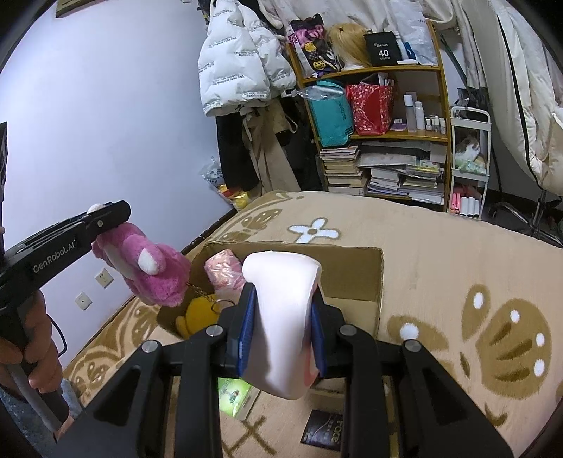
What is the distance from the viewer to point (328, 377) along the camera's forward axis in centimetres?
6.5

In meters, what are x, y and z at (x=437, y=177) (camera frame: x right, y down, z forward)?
(0.771, -0.274, 0.837)

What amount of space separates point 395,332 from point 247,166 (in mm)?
1087

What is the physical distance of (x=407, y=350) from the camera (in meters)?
0.061

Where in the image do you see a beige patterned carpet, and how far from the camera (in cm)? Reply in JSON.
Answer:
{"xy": [457, 267], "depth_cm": 26.5}

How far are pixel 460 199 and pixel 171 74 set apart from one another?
174.4 centimetres

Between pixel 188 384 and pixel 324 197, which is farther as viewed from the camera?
pixel 324 197

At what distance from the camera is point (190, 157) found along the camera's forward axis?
1.165 meters

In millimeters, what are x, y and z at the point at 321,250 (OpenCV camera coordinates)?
(45, 18, 238)

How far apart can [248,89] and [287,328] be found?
2.967ft

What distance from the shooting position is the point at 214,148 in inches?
49.39

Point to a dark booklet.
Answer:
(324, 431)

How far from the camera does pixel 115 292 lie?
966mm

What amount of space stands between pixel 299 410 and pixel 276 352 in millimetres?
191

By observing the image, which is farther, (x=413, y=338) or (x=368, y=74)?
(x=368, y=74)

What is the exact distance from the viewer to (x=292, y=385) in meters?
0.089

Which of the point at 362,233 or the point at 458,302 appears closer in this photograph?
the point at 458,302

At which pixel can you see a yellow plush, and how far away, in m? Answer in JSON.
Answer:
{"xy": [197, 313], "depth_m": 0.256}

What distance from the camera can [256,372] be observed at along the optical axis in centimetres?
9.1

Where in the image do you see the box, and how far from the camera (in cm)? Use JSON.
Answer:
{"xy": [352, 267], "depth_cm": 23.9}

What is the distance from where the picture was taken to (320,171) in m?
1.192

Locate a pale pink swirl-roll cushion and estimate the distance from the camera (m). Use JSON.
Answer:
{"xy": [281, 310], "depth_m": 0.098}
